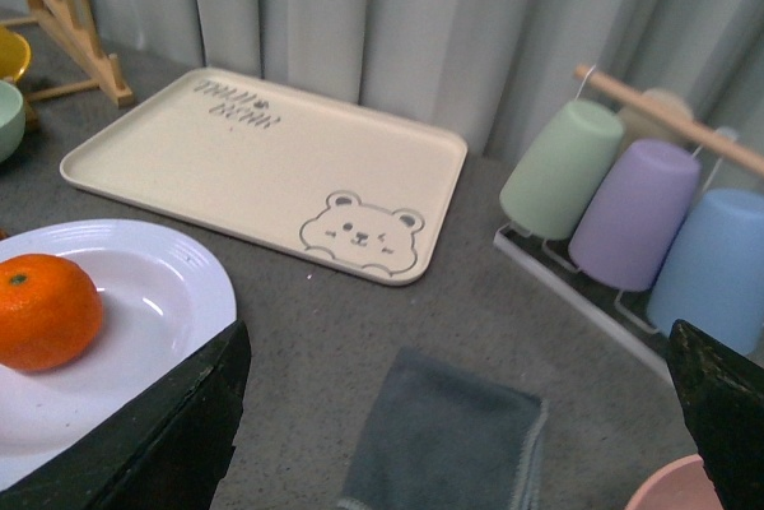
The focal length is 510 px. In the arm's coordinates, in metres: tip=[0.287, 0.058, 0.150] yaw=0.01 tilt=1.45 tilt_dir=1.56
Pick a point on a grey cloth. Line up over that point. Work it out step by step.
Grey cloth: pixel (439, 445)
Spot straight below the gripper: below the picture
Error right in the picture ≈ 0.048 m
Error up in the picture ≈ 0.115 m
Picture right, in the arm's axes = (cos(yaw), sin(yaw)) = (cos(0.01), sin(0.01)) = (1.000, 0.010)
Picture up, in the arm's axes = (-sin(yaw), cos(yaw)) = (-0.010, 1.000)
Move = error right * picture right + error up * picture up = 0.048 * (1.000, 0.010) + 0.115 * (-0.010, 1.000) = (0.047, 0.115) m
New position = tip + move = (0.287, 0.058) + (0.047, 0.115) = (0.334, 0.173) m
Distance to move = sqrt(0.047^2 + 0.115^2) = 0.124 m
Lined up to begin with (within 0.02 m)? 0.124 >= 0.02, so no
